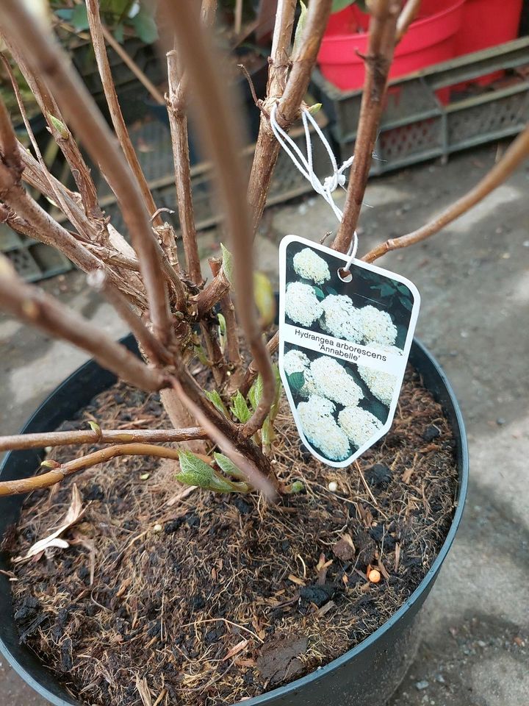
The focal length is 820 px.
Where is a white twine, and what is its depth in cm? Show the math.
Pixel: (308, 167)
Endpoints: (276, 104), (355, 254)
Span in the image = √((355 − 276)² + (254 − 104)²) = 170 px
True span ≈ 8.4 cm
Distance from the camera = focal length × true span ÷ span in the image = 820 × 8.4 ÷ 170 = 40.5 cm
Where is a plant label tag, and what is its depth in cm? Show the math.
Pixel: (341, 348)
Endpoints: (334, 251), (350, 462)
Span in the image = √((350 − 334)² + (462 − 251)²) = 212 px
True span ≈ 11.2 cm
Distance from the camera = focal length × true span ÷ span in the image = 820 × 11.2 ÷ 212 = 43.3 cm
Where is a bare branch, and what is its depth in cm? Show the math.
Pixel: (182, 166)
Endpoints: (171, 51), (195, 283)
Span in the image = √((195 − 171)² + (283 − 51)²) = 233 px
True span ≈ 13.5 cm
Distance from the camera = focal length × true span ÷ span in the image = 820 × 13.5 ÷ 233 = 47.5 cm
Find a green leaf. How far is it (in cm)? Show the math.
Pixel: (200, 473)
Endpoints: (178, 459), (231, 492)
Span in the image = √((231 − 178)² + (492 − 459)²) = 62 px
True span ≈ 3.5 cm
Distance from the camera = focal length × true span ÷ span in the image = 820 × 3.5 ÷ 62 = 46.3 cm
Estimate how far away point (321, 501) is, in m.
0.527
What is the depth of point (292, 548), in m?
0.506
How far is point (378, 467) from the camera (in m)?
0.538
